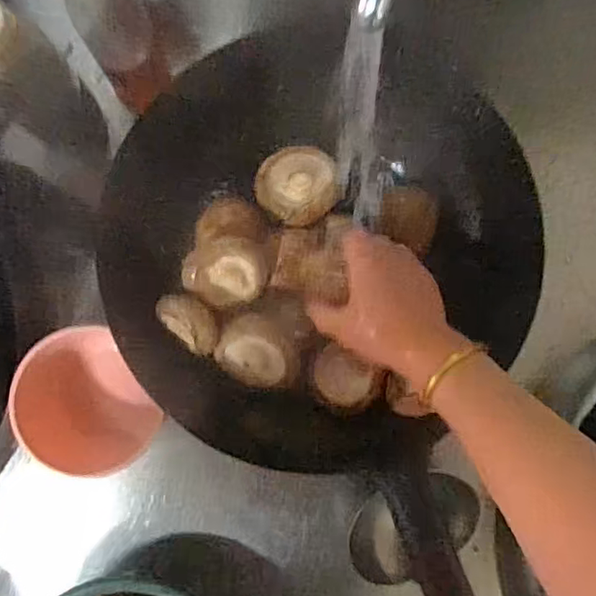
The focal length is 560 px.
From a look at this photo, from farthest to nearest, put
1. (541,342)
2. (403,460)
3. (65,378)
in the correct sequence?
(541,342)
(65,378)
(403,460)

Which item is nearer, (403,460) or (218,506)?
(403,460)

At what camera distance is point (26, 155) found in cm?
55.6

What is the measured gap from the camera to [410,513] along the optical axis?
17.12 inches

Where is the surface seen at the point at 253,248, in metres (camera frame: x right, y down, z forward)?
(-0.036, -0.040, 0.453)

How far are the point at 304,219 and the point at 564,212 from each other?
0.965ft

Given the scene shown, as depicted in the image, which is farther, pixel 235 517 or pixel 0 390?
pixel 235 517

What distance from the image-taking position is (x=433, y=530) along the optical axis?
424 millimetres

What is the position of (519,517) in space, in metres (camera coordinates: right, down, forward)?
(0.129, 0.128, 0.329)

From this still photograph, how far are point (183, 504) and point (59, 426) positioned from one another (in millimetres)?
135

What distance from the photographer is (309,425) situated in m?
0.479

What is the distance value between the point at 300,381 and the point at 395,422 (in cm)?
8.7

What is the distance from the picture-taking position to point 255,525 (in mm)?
531

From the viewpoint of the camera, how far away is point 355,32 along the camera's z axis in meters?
0.303

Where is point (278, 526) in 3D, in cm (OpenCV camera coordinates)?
(-1.8, 21.4, 52.9)

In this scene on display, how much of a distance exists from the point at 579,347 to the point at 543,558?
0.298 metres

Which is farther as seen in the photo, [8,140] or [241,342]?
[8,140]

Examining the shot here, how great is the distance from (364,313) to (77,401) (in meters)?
0.278

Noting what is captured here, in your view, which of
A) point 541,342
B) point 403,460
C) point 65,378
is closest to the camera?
point 403,460

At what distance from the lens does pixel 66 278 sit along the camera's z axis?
1.796ft

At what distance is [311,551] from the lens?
527mm

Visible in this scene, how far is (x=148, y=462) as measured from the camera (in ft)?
1.732

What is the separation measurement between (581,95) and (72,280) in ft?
1.776
